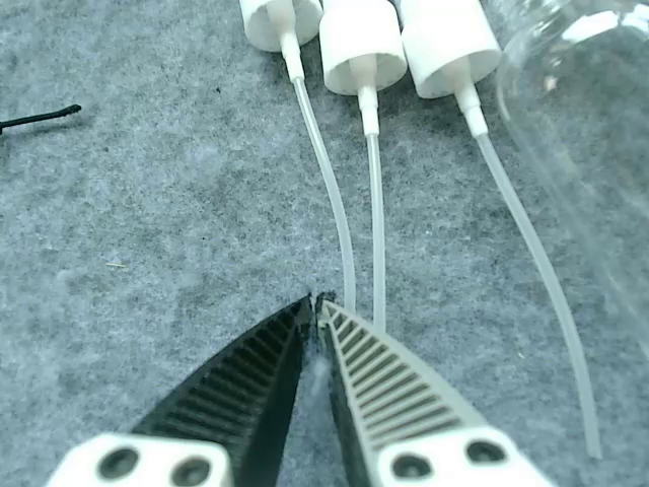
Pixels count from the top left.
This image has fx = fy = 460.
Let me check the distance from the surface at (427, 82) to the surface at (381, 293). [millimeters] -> About 60 millimeters.
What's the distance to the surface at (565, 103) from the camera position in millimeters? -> About 128 millimeters.
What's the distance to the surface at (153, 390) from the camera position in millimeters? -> About 145 millimeters.
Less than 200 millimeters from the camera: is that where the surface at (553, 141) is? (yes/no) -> Yes.
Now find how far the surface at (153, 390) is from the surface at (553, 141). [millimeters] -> About 140 millimeters.
